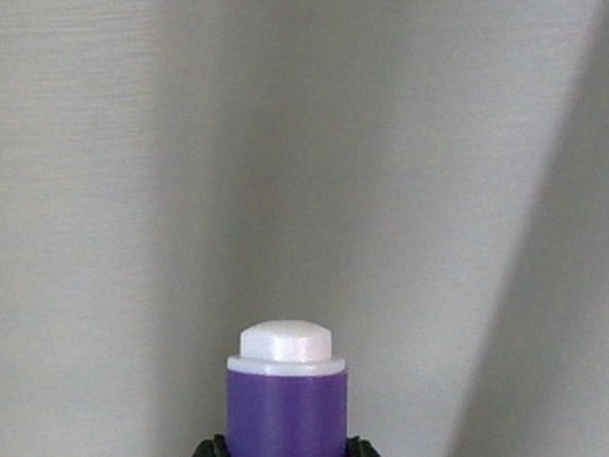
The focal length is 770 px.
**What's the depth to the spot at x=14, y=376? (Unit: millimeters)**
243 mm

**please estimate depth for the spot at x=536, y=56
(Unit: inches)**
10.1 in

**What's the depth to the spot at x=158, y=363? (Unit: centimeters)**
25.4 cm

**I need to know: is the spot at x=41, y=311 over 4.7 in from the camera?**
yep

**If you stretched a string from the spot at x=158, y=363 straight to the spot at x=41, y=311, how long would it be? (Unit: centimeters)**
4.5 cm

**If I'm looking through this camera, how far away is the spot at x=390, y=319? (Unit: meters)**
0.308 m

